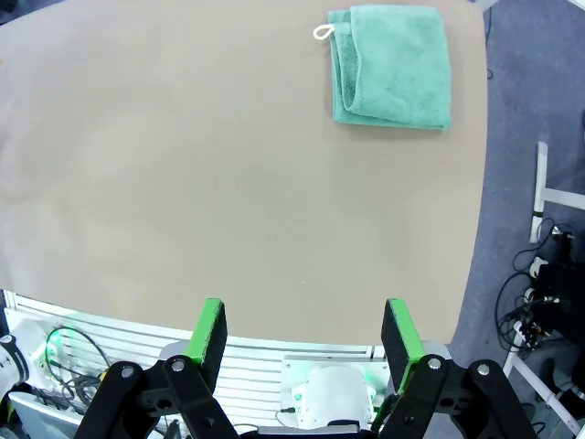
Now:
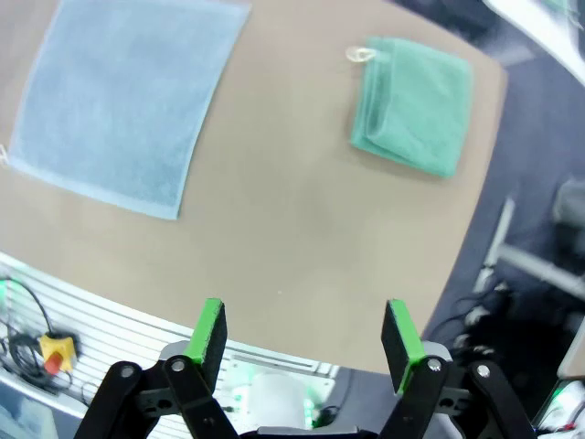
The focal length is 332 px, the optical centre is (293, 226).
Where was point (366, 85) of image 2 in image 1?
[335, 60]
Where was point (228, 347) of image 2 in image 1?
[277, 349]
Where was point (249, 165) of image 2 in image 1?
[244, 168]
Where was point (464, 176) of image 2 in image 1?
[465, 122]
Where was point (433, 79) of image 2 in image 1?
[401, 34]
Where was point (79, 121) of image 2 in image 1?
[86, 169]
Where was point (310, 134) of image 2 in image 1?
[295, 123]
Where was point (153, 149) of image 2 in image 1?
[155, 176]
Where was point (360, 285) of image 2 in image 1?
[385, 259]
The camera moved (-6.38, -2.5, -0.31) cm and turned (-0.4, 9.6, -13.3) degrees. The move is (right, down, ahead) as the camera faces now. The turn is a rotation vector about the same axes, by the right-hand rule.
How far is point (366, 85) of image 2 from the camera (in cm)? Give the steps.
Same point in image 1: (335, 60)
Lens distortion: too large to triangulate
Depth: about 44.0 cm
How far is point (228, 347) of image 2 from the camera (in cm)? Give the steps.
Same point in image 1: (277, 349)
Lens distortion: too large to triangulate
Depth: about 66.3 cm
